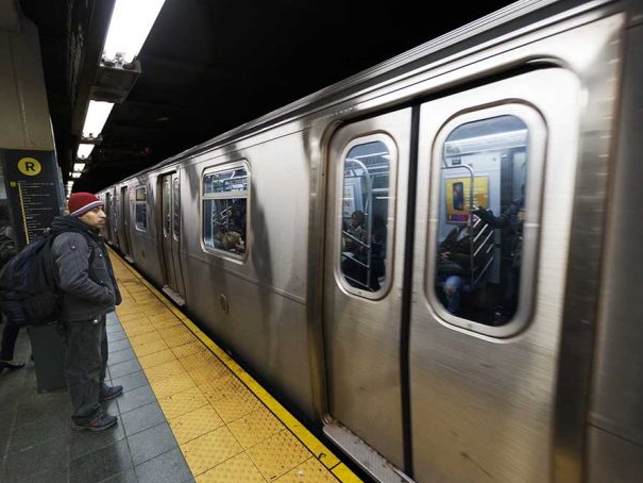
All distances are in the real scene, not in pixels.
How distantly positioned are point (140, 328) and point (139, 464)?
265cm

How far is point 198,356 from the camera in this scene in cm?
378

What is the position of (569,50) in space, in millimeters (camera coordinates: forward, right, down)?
(1107, 800, -617)

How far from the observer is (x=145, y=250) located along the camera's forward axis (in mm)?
7502

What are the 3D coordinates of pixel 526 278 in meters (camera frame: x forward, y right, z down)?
(1.28, 0.77, 0.14)

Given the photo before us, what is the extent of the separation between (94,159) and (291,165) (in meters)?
13.1

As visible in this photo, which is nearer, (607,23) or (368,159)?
(607,23)

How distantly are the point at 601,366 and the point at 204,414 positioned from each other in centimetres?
271

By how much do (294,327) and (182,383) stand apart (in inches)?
61.9

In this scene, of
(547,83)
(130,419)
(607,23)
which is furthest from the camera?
(130,419)

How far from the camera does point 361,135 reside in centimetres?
194

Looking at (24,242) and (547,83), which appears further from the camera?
(24,242)

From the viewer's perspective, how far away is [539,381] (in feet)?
4.06

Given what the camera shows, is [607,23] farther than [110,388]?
No

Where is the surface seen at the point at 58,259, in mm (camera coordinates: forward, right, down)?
(2409, -1848, 123)

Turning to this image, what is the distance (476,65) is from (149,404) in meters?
3.42

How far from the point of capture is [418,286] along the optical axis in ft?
5.45

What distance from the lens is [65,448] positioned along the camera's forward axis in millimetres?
2504

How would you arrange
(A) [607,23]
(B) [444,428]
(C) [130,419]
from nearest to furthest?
(A) [607,23], (B) [444,428], (C) [130,419]

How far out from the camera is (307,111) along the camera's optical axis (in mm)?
2253

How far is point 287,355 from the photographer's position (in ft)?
8.72

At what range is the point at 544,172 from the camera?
48.0 inches

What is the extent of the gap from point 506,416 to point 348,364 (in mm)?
972
